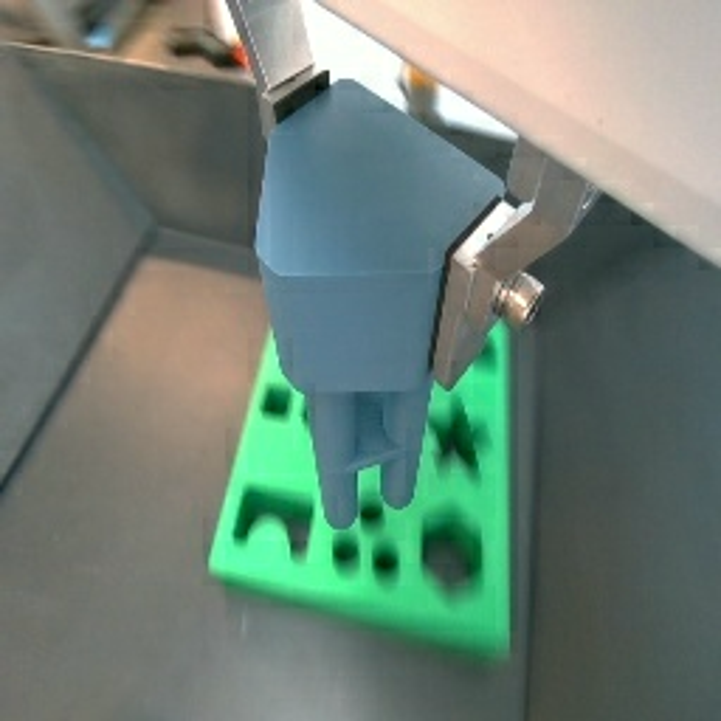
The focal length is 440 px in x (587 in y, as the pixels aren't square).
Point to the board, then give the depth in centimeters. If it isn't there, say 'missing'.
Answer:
column 477, row 578, 35.0 centimeters
